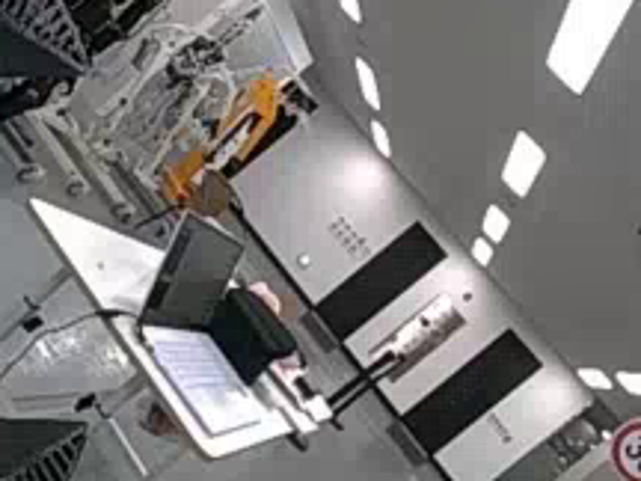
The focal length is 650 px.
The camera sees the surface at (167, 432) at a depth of 1.508 metres.
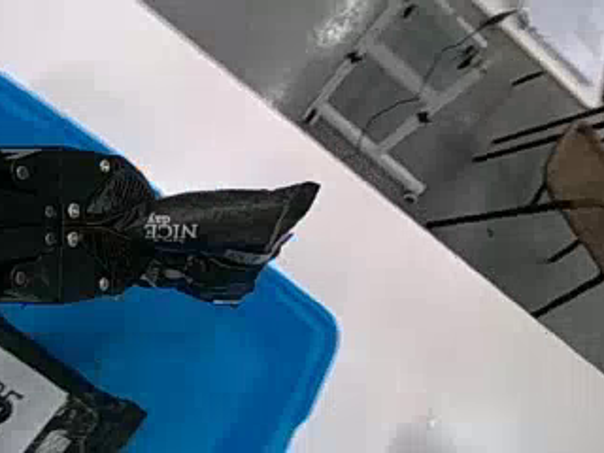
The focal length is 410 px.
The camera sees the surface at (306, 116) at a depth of 1.444 metres.
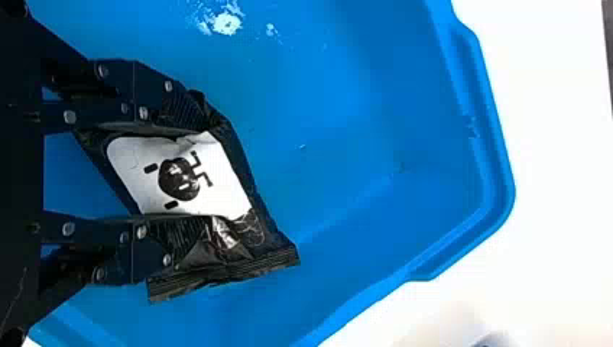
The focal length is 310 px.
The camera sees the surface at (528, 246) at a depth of 0.320 metres.
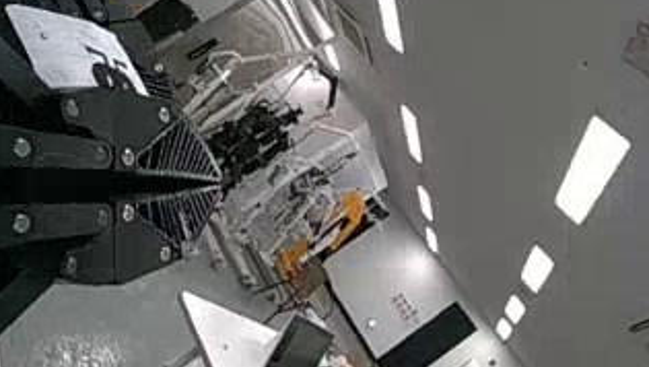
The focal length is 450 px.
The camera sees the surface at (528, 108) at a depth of 3.194 metres.
